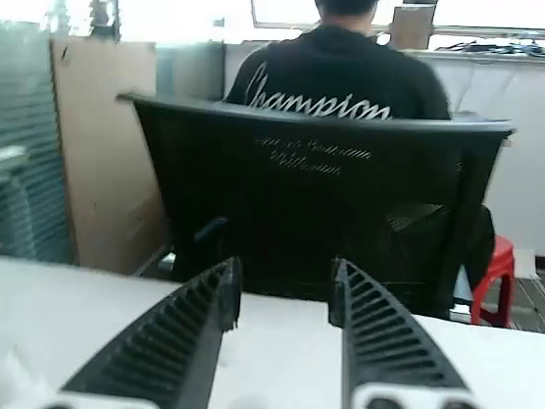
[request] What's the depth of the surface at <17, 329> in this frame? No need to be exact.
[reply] 43 cm.
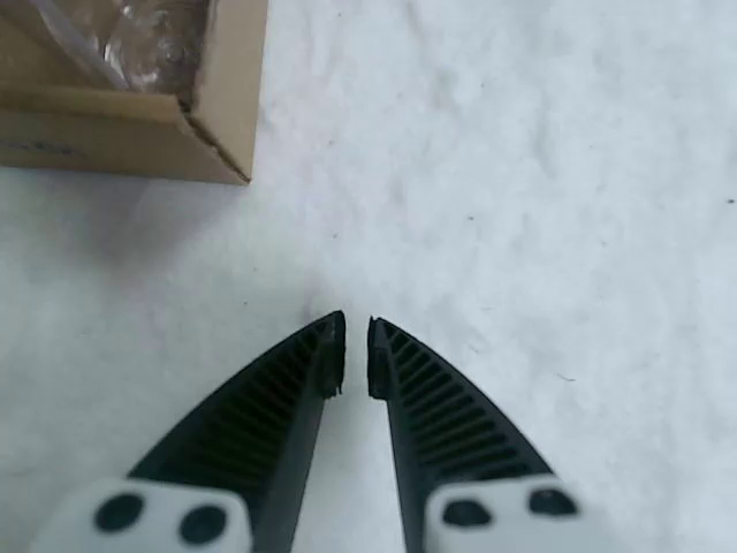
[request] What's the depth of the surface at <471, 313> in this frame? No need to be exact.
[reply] 17 cm.
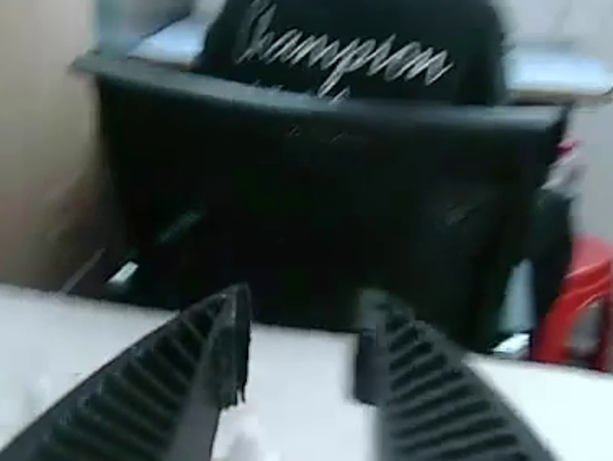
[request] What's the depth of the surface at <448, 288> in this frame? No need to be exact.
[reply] 81 cm.
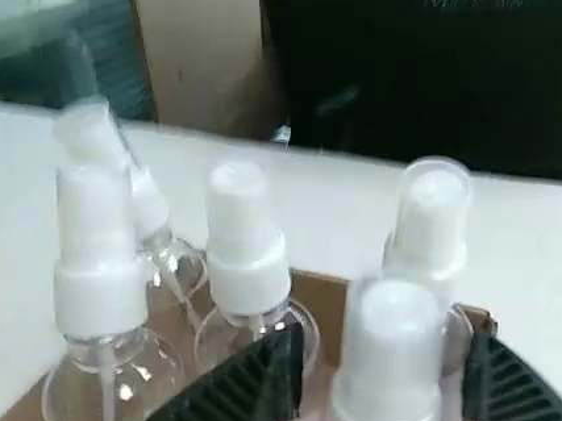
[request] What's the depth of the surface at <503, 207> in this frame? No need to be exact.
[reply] 40 cm.
